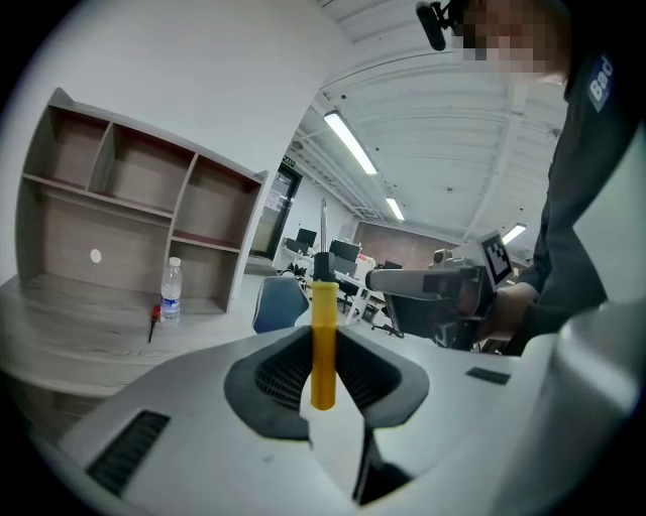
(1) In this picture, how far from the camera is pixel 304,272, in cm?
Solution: 337
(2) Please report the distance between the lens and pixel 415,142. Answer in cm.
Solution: 160
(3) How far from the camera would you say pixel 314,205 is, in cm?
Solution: 415
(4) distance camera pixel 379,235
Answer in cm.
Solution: 510
